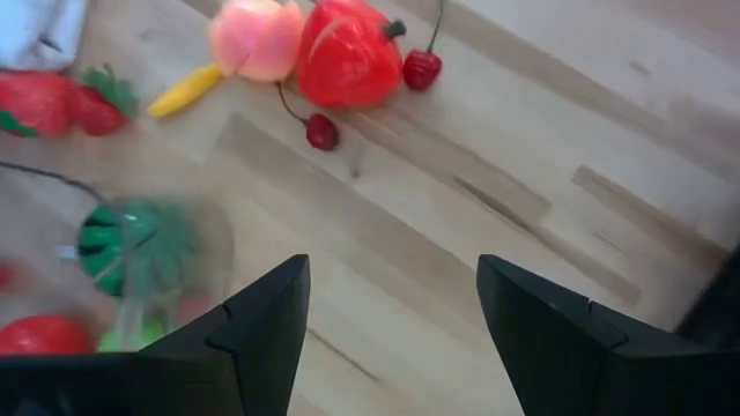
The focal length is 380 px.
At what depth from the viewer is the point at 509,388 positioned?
0.761 ft

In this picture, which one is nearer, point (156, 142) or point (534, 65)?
point (534, 65)

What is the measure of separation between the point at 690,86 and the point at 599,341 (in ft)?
0.755

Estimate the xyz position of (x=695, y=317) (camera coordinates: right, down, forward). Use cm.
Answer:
(18.7, 6.4, 21.3)

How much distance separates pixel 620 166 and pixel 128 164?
1.054ft

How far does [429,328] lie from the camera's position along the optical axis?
0.238 metres

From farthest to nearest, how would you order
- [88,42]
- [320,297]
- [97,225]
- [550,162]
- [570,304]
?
1. [88,42]
2. [320,297]
3. [550,162]
4. [97,225]
5. [570,304]

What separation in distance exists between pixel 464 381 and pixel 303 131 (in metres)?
0.190

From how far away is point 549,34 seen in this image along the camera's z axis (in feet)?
0.734

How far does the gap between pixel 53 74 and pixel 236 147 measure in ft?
0.455

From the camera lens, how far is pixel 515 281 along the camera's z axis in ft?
0.284

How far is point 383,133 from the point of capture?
0.785ft

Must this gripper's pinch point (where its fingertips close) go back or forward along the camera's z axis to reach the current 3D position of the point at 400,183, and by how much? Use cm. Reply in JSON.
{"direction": "forward", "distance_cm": 12.9}

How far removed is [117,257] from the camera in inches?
7.84

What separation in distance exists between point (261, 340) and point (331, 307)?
18.5 centimetres

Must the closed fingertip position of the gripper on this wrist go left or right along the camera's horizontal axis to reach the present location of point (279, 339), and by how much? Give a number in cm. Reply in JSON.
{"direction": "left", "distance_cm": 2.9}

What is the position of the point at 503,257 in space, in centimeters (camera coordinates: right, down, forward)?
(8.3, 3.1, 23.0)

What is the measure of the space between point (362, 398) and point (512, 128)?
0.196 metres

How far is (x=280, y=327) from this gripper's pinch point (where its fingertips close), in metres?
0.044

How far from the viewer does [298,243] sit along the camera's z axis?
0.249 meters

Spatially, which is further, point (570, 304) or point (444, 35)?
point (444, 35)

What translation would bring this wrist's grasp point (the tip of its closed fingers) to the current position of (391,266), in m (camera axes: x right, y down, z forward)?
(0.004, 0.020, 0.131)

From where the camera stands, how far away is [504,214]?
230mm

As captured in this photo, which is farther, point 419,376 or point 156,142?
point 156,142

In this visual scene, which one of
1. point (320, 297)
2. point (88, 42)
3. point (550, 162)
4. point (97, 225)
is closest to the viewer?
point (97, 225)

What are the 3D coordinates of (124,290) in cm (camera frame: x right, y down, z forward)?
(-13.5, 4.7, 20.6)

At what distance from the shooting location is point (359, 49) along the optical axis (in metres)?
0.192
